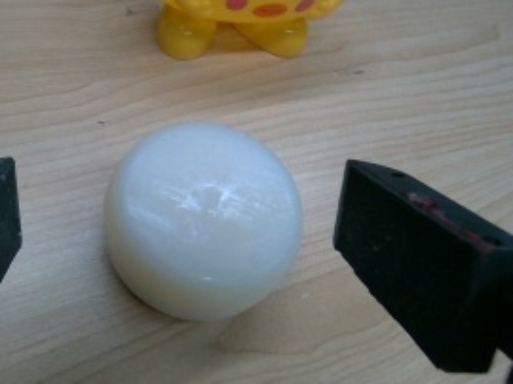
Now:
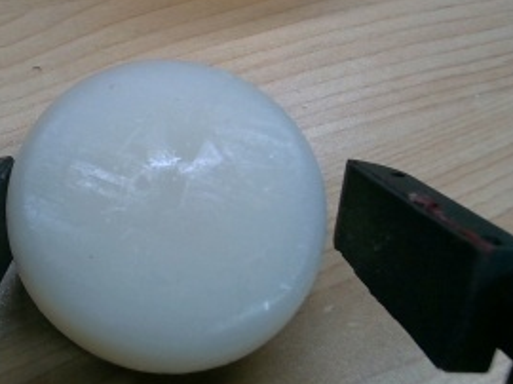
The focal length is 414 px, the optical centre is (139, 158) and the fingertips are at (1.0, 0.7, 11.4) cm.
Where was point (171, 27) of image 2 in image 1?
[195, 100]
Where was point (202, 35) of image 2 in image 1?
[215, 107]
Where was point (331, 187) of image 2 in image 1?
[307, 215]
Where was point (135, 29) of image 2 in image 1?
[170, 100]
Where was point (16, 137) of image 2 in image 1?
[88, 169]
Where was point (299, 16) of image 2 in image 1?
[283, 98]
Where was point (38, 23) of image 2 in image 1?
[101, 91]
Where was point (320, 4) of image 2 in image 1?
[298, 91]
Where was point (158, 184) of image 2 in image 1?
[204, 194]
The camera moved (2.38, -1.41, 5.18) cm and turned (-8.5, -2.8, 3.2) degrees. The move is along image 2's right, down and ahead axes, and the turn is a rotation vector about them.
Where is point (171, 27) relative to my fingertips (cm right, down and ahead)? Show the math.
In image 1: (195, 100)
Lens distortion: small
Corrected for the turn = (195, 100) rotated by (8.5, 2.8, -3.2) degrees = (213, 31)
Parallax in x = 213 - 171 = 42 px
Pixels from centre = 213 - 139 = 74 px
Depth = (focal length * move right - pixels from centre * move ahead) / parallax = (414 * 2.38 - 74 * 5.18) / 42 = (985.32 - 383.32) / 42 = 602 / 42 = 14.3 cm
Right of the camera = (x - centre x) * depth / focal length = (171 - 139) * 14.3 / 414 = 1.1 cm
Down from the camera = (y - centre y) * depth / focal length = (27 - 158) * 14.3 / 414 = -4.5 cm
Offset = (right, down, depth) - fingertips = (1.1, -4.5, 14.3) - (1.0, 0.7, 11.4) = (0.1, -5.2, 2.9) cm
Would the fingertips close on that exact spot? no
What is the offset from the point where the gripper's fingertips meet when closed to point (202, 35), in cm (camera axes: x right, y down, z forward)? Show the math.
In image 1: (215, 107)
Lens distortion: small
Corrected for the turn = (215, 107) rotated by (8.5, 2.8, -3.2) degrees = (234, 37)
Parallax in x = 234 - 202 = 32 px
Pixels from centre = 234 - 139 = 95 px
Depth = (focal length * move right - pixels from centre * move ahead) / parallax = (414 * 2.38 - 95 * 5.18) / 32 = (985.32 - 492.1) / 32 = 493.22 / 32 = 15.4 cm
Right of the camera = (x - centre x) * depth / focal length = (202 - 139) * 15.4 / 414 = 2.3 cm
Down from the camera = (y - centre y) * depth / focal length = (35 - 158) * 15.4 / 414 = -4.6 cm
Offset = (right, down, depth) - fingertips = (2.3, -4.6, 15.4) - (1.0, 0.7, 11.4) = (1.3, -5.3, 4.0) cm
Would the fingertips close on that exact spot? no
